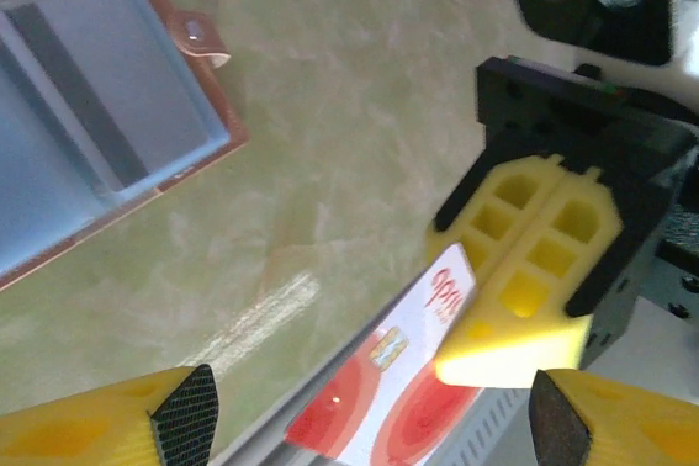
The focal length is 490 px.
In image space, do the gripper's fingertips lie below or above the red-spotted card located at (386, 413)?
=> above
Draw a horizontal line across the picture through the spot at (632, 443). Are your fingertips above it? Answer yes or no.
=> yes
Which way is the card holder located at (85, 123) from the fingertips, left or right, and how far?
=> 12.9cm left
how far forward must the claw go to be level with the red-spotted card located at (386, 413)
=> approx. 1.2cm
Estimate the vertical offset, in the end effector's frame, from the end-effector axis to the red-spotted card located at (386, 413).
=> 3.1cm down
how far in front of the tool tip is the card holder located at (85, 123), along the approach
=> approx. 13.4cm
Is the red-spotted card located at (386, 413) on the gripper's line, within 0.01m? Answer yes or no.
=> no
